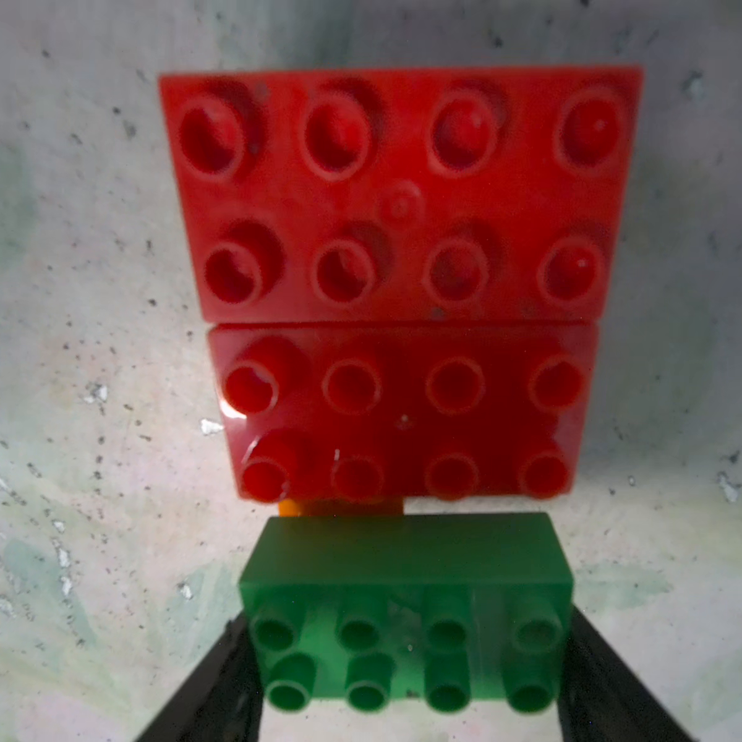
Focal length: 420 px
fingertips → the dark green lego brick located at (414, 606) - 1.0 inches
